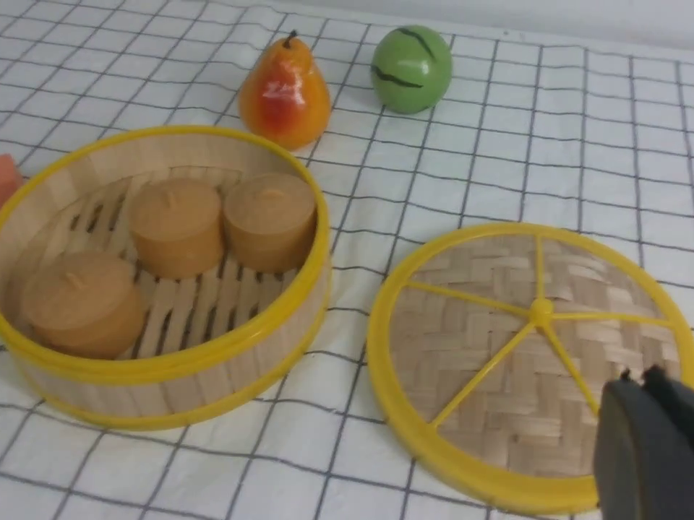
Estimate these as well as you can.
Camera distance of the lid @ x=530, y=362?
approximately 40.8 centimeters
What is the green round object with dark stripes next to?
It is next to the orange and yellow pear.
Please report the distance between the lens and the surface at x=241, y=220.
approximately 44.8 centimeters
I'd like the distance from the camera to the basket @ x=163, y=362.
approximately 37.5 centimeters
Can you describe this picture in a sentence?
A round bamboo steamer with yellow rims holds three brown bun-shaped items on a white checked cloth, with its woven lid, a toy-like pear and a green striped ball-shaped object nearby.
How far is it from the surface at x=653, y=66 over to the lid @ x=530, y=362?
approximately 44.1 centimeters
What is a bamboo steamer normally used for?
It is normally used for cooking food such as buns and dumplings with steam.
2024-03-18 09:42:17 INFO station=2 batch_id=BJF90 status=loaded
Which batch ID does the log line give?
The batch ID is BJF90.
